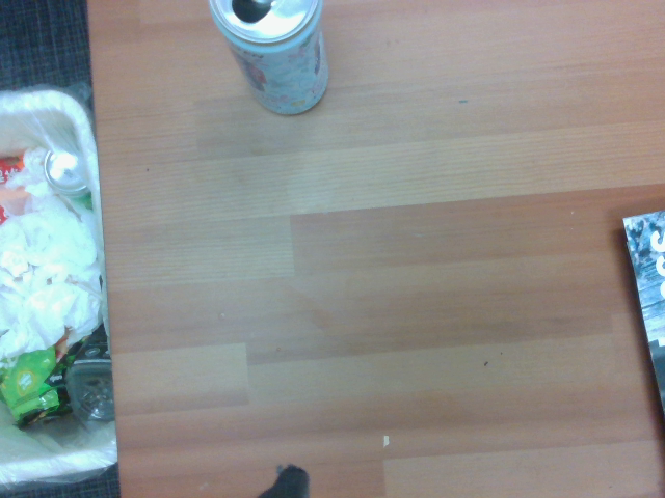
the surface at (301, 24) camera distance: 315 mm
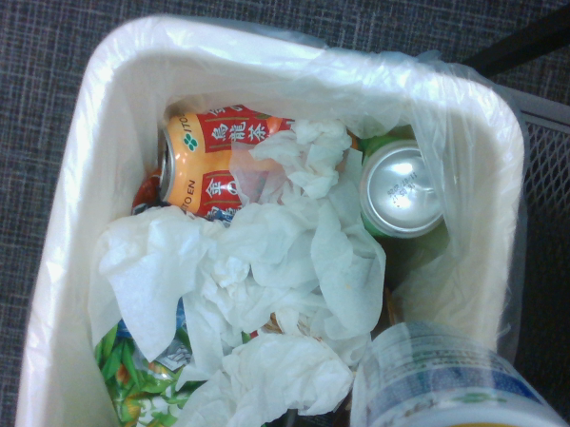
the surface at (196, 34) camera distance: 313 mm
